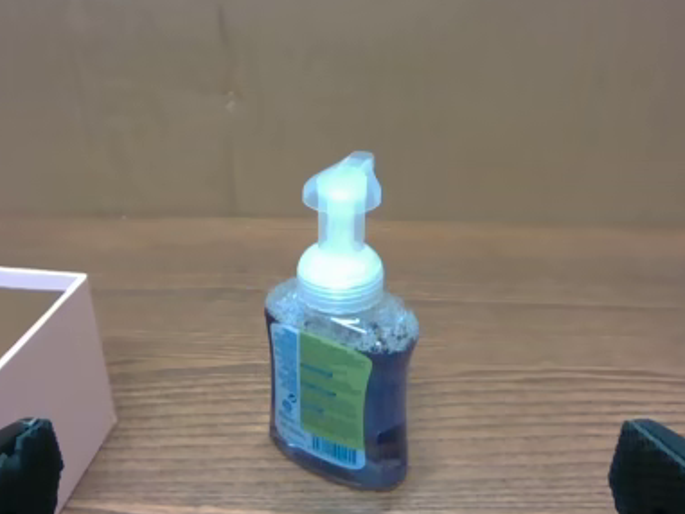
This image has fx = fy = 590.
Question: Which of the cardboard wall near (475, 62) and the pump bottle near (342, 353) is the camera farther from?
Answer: The farther one is the cardboard wall.

